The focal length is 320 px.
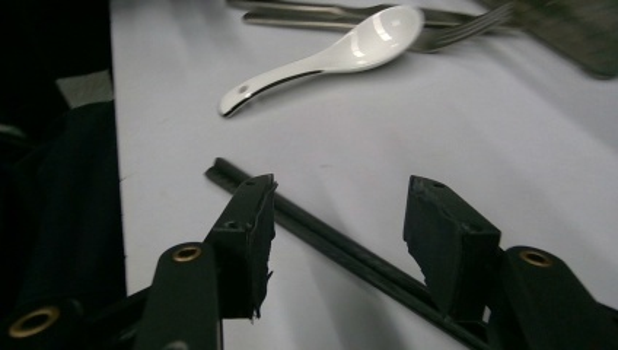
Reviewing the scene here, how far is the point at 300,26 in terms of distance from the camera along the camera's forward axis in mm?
240

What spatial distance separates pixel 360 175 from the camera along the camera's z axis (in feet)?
0.523

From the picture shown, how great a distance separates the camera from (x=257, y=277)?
7.6 cm

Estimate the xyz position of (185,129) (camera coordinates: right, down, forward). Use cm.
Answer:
(-7.7, -2.9, 19.9)

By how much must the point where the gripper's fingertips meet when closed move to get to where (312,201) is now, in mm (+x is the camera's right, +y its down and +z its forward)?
(-7, 7, 43)

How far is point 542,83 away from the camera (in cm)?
17.4

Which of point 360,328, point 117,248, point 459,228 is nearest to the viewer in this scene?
point 459,228

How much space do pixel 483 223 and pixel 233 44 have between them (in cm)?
22.8

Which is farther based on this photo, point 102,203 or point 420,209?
point 102,203

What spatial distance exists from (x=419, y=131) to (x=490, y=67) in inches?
2.61

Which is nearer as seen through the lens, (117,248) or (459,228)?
(459,228)

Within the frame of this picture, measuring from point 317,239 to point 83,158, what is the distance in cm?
17.2

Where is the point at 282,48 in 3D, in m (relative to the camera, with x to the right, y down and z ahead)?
(-0.020, -0.092, 0.231)

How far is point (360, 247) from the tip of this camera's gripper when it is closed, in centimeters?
3.7

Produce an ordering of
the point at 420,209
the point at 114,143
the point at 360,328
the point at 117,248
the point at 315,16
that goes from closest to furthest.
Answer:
the point at 420,209 < the point at 360,328 < the point at 117,248 < the point at 114,143 < the point at 315,16

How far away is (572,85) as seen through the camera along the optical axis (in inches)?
6.67

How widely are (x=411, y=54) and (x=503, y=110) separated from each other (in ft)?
0.223

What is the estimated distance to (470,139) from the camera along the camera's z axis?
0.161m

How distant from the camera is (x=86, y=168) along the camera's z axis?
0.202m

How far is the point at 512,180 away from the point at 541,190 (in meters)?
0.012

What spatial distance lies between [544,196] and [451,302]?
98 millimetres

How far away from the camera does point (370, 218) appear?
5.74 inches

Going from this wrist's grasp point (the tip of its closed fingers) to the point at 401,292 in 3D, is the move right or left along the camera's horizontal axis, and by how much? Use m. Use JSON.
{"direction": "right", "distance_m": 0.027}

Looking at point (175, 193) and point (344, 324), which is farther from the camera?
point (175, 193)

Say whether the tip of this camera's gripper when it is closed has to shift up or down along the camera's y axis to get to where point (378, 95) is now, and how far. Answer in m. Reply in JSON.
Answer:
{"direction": "up", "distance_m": 0.054}

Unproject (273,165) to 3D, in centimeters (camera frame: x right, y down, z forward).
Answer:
(-1.9, -0.5, 17.2)

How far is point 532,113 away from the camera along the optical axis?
0.537 feet
